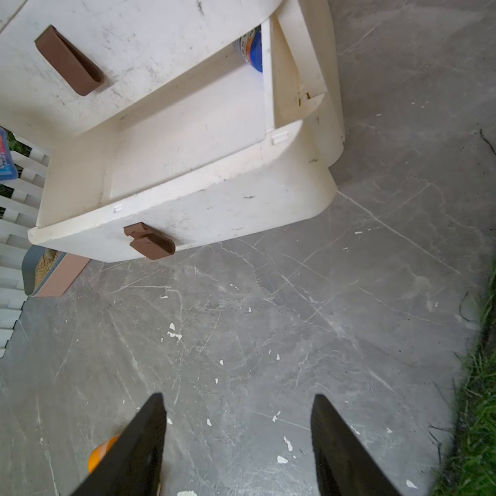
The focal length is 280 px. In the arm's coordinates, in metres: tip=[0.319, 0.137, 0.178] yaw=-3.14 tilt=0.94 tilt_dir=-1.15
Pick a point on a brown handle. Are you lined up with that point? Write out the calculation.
Brown handle: at (79, 71)
Going straight down, the gripper lands at: (330, 381)
Error right in the image ≈ -0.118 m
Error up in the image ≈ 0.197 m
Image right, in the arm's axes = (cos(yaw), sin(yaw)) = (cos(-3.14), sin(-3.14)) = (-1.000, -0.002)
Image up, in the arm's axes = (-sin(yaw), cos(yaw)) = (0.002, -1.000)
Move = error right * image right + error up * image up = -0.118 * (-1.000, -0.002) + 0.197 * (0.002, -1.000) = (0.118, -0.197) m
Goal = tip + move = (0.319, 0.137) + (0.118, -0.197) = (0.437, -0.060) m
Distance to move = sqrt(0.118^2 + (-0.197)^2) = 0.230 m
Lined up (within 0.02 m)? 0.230 >= 0.02, so no
